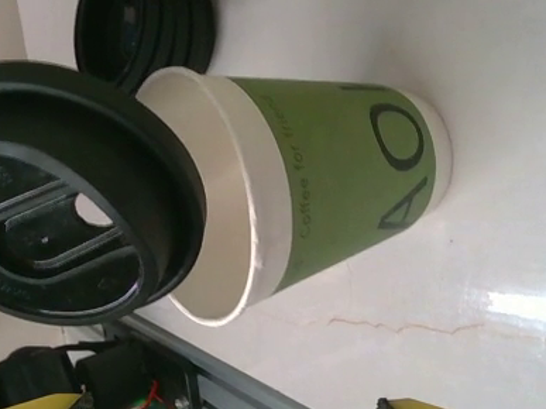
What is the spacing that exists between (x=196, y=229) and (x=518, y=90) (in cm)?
12.9

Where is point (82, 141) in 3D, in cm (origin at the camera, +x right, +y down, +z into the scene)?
(-4.6, -1.5, 13.0)

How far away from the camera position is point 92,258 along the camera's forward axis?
0.15 metres

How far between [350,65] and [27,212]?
17.0cm

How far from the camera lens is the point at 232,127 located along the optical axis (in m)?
0.16

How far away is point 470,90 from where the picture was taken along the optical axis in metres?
0.22

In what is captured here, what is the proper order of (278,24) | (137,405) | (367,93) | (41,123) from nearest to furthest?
(41,123)
(367,93)
(278,24)
(137,405)

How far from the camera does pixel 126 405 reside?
50.1cm

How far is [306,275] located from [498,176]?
85 mm

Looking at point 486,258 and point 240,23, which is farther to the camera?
point 240,23

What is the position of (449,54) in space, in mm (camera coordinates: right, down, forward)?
(68, -58, 223)

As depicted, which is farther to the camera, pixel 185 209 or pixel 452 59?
pixel 452 59

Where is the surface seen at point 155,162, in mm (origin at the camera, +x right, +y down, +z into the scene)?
(-30, -11, 142)

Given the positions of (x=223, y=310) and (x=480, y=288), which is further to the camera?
(x=480, y=288)

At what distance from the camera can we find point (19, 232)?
146 millimetres

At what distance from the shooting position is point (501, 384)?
0.760 feet

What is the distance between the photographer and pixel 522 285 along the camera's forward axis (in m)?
0.22

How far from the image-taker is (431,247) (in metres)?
0.25

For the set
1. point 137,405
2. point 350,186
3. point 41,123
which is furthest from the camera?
point 137,405

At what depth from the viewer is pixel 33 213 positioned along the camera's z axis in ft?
0.47

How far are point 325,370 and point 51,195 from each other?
8.86 inches

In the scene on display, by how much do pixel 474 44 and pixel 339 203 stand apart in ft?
0.28
